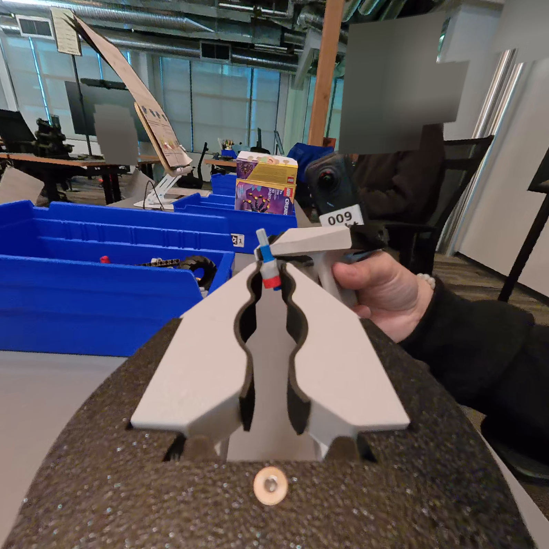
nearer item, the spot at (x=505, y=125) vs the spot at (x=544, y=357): spot at (x=544, y=357)
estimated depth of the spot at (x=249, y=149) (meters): 3.00
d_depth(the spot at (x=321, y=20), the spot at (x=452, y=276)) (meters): 1.27
